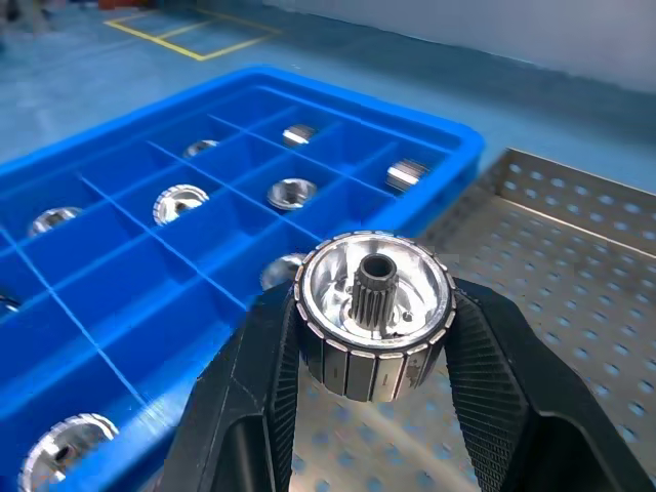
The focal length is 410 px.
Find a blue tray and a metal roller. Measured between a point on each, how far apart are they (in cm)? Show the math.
Blue tray: pixel (133, 301), depth ≈ 25.7 cm
Metal roller: pixel (374, 301), depth ≈ 8.1 cm
Gap in the image plane ≈ 13.3 cm
Depth gap = 25.7 − 8.1 = 17.6 cm
Total distance = √(gap in the image plane² + depth gap²) = √(13.3² + 17.6²) = 22.1 cm
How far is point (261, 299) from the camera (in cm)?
8.6
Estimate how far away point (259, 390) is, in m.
0.061
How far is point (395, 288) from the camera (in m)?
0.083
